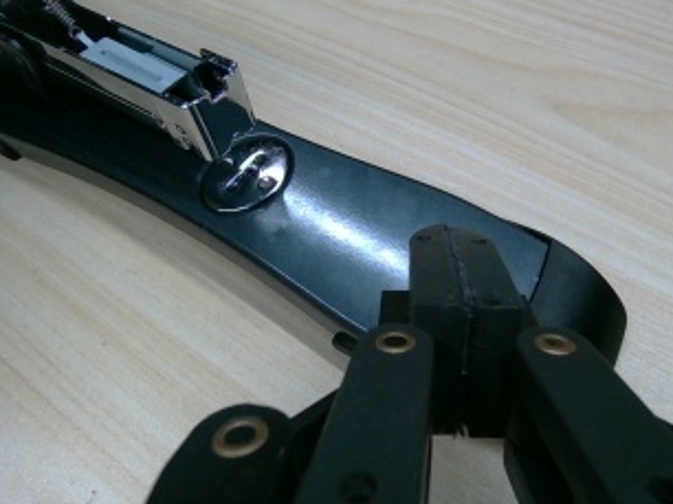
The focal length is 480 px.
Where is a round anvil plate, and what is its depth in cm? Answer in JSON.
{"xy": [247, 174], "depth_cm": 13.1}
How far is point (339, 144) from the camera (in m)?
0.161
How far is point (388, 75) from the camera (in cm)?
18.0
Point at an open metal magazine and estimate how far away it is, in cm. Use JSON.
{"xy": [163, 69], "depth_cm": 12.0}
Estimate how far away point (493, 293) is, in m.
0.077
